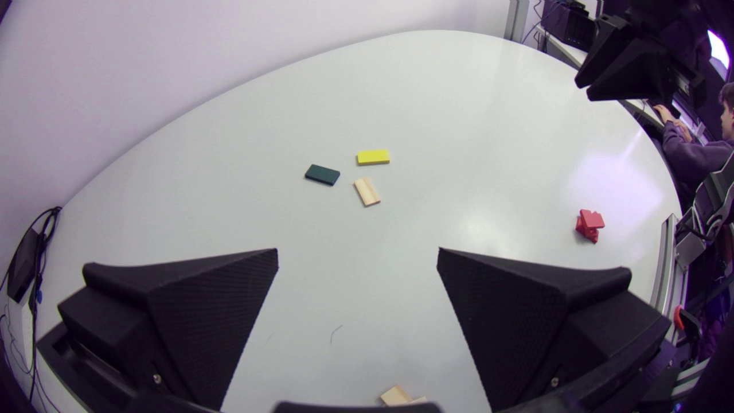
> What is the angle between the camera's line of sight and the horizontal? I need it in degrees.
55
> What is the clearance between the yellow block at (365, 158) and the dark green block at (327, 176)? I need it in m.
0.032
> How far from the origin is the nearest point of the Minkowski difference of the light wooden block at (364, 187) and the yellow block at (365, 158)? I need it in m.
0.028
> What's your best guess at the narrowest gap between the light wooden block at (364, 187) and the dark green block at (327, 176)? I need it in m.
0.024
